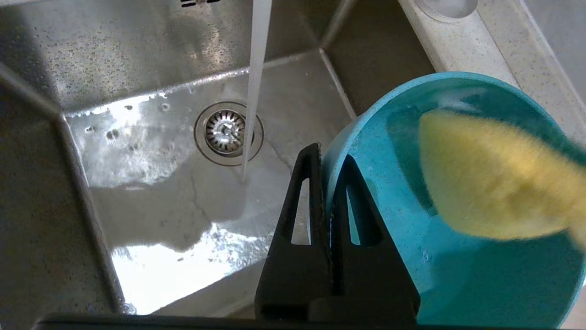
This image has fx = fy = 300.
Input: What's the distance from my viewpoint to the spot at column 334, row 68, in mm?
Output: 579mm
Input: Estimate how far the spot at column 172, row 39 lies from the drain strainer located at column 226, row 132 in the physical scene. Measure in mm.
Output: 162mm
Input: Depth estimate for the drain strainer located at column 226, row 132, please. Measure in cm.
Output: 51.6cm
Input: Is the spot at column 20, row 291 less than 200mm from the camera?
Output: no
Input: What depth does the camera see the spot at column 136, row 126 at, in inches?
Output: 19.2in
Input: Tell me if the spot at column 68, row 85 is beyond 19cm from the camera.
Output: yes
